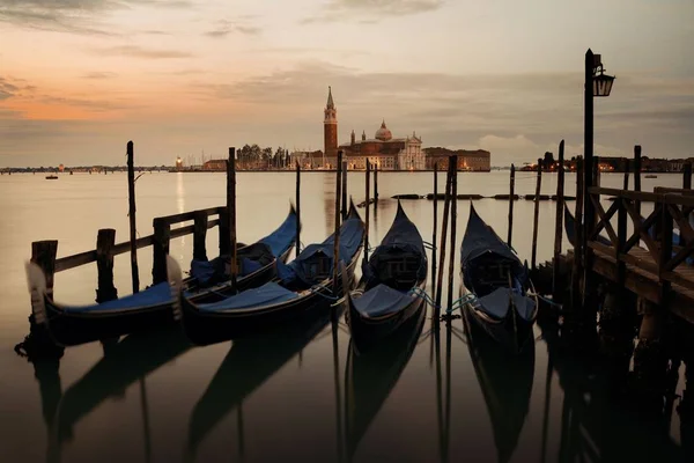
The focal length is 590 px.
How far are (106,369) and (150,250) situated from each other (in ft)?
32.1

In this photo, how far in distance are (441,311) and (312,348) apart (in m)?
2.26

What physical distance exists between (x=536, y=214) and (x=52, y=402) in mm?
7000

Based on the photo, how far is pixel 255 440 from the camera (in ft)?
15.7

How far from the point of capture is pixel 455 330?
763cm

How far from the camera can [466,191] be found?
4956 centimetres

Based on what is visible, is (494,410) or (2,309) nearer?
(494,410)

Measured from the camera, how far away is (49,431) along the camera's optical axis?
4969 mm

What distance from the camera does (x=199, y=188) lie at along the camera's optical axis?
63250 mm

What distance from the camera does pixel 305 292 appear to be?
7684 millimetres

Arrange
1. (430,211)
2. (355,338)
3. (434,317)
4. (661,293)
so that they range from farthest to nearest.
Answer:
(430,211)
(434,317)
(355,338)
(661,293)

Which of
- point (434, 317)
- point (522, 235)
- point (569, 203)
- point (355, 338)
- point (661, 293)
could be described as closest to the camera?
point (661, 293)

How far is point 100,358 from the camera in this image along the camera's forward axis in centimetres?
665

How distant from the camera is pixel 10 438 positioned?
15.6 ft

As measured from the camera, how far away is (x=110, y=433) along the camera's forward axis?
493cm

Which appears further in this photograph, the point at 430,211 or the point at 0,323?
the point at 430,211

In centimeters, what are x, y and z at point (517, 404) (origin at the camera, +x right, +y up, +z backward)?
(158, -160, -550)

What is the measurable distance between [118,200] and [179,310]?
3607 centimetres

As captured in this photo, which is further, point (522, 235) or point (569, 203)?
point (569, 203)

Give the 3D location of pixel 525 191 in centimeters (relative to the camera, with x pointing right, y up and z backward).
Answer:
(1502, 335, -4997)

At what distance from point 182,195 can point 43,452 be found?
153ft

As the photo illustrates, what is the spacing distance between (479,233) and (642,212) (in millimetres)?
22746

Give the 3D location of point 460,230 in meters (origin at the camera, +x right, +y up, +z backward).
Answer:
(3.89, 0.02, -20.28)
